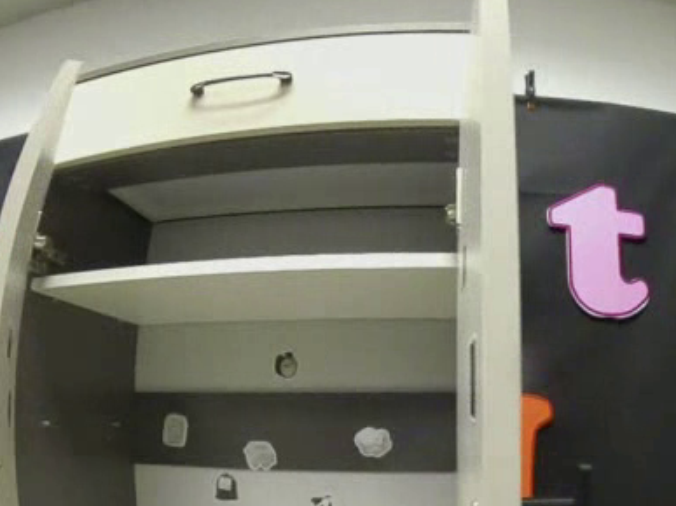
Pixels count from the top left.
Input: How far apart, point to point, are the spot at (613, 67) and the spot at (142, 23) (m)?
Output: About 1.70 m.
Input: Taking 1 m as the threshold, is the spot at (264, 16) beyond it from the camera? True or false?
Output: True.
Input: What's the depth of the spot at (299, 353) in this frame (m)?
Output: About 0.73 m.
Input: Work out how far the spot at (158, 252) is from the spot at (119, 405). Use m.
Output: About 0.25 m.
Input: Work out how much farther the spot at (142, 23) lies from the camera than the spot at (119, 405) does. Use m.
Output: About 1.27 m.
